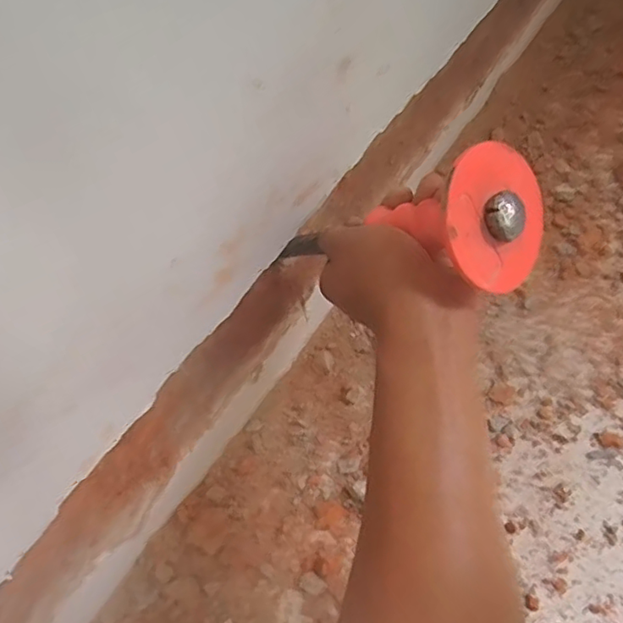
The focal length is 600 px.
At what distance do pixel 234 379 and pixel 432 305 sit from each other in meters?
0.204

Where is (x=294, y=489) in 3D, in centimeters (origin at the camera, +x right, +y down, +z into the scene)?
(-1.4, 14.8, 49.7)

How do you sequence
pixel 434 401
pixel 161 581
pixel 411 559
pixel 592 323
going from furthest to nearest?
pixel 592 323, pixel 161 581, pixel 434 401, pixel 411 559

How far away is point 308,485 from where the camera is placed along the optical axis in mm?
500

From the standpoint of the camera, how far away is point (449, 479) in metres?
0.283

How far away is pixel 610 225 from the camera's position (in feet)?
1.909

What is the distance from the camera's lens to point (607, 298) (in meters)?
0.557

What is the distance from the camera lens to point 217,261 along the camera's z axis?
13.67 inches

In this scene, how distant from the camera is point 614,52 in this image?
0.669m

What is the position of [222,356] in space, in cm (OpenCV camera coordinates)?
(-7.1, 3.6, 47.8)

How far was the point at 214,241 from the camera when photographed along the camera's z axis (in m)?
0.334

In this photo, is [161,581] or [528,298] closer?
[161,581]

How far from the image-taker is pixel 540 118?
2.071 ft

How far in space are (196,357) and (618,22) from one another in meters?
0.617

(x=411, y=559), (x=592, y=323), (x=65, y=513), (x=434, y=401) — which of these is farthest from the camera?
(x=592, y=323)

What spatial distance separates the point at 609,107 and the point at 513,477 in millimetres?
418

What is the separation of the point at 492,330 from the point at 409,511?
30.7cm

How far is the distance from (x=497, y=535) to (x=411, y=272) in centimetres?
13.9

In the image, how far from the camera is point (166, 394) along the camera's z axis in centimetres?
46.5

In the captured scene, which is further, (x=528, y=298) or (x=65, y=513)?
(x=528, y=298)

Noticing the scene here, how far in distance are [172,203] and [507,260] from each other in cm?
18.1

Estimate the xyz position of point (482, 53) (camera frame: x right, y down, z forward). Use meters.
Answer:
(0.174, -0.262, 0.611)
